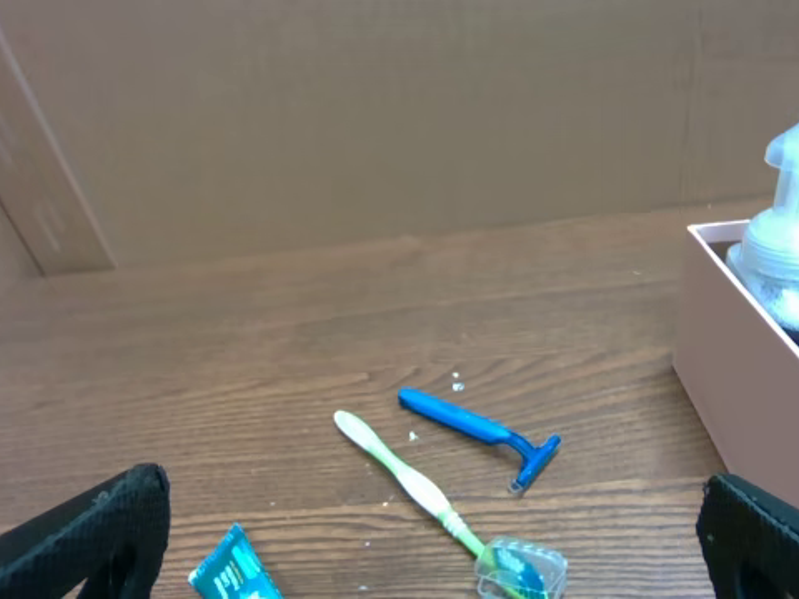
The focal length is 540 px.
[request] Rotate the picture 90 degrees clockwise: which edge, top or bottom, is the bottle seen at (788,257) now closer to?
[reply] bottom
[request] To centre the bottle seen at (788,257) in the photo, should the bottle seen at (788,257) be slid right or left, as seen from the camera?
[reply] left
